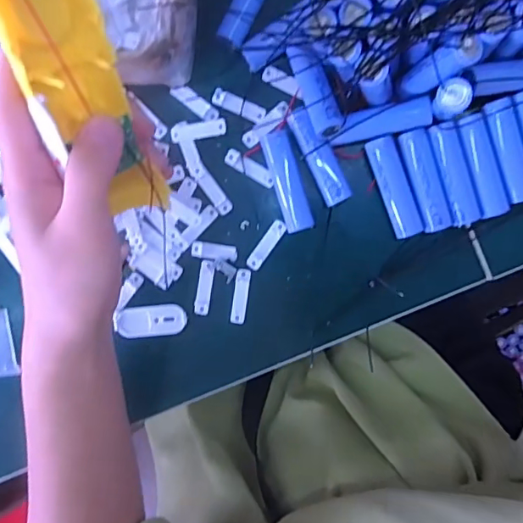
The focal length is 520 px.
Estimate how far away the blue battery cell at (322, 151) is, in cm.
33.4
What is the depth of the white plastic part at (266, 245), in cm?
35.3
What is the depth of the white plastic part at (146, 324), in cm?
36.4
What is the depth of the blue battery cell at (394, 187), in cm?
34.1
